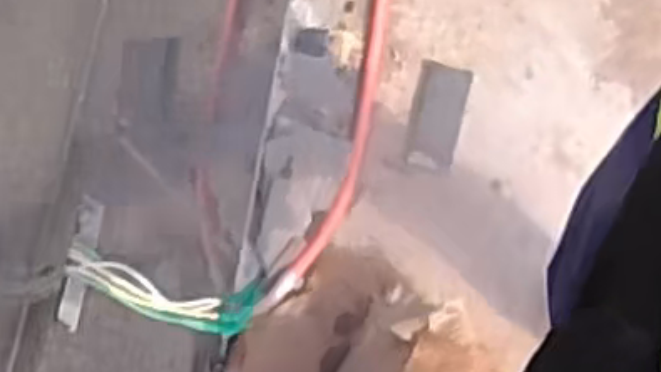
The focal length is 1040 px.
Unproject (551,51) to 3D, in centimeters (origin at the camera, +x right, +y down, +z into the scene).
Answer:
(34.1, -20.7, 157.9)

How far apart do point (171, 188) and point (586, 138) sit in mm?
611

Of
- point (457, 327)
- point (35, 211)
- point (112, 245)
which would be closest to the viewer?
point (35, 211)

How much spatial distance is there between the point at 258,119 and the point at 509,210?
1.282 feet

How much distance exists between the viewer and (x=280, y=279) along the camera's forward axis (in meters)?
1.525

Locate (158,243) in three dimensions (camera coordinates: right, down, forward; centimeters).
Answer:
(-23.5, 7.8, 147.5)

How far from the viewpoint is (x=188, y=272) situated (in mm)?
1491

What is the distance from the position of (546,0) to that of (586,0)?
6.4 cm

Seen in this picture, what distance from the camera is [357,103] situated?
1.574m

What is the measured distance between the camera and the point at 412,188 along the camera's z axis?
1.539 m

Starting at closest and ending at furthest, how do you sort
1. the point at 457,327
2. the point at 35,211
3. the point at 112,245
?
the point at 35,211 < the point at 457,327 < the point at 112,245

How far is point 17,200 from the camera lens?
78.8cm

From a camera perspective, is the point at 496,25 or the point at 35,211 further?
the point at 496,25

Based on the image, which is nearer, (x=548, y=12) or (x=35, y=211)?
(x=35, y=211)

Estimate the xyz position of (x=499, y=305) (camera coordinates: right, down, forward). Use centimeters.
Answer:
(24.5, 17.3, 150.6)

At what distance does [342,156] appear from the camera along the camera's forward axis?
60.47 inches

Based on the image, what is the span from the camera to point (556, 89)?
5.117 ft

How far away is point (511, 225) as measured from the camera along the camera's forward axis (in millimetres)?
1527

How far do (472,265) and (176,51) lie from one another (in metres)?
0.528

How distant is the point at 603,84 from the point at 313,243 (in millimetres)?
498

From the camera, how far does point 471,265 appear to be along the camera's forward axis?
1.524m

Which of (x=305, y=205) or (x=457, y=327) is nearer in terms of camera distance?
(x=457, y=327)

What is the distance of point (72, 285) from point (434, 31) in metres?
0.846
